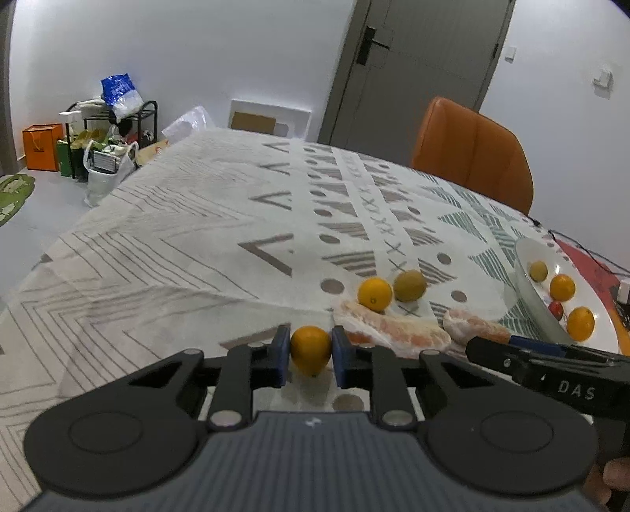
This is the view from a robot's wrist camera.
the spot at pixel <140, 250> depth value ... 0.193 m
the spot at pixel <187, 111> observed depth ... 1.428 m
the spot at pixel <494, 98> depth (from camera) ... 1.236 m
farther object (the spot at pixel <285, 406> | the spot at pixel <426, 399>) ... The spot at pixel <285, 406>
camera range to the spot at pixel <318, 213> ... 0.284 m
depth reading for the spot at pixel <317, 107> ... 1.449 m
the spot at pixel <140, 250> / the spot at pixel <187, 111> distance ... 1.623 m
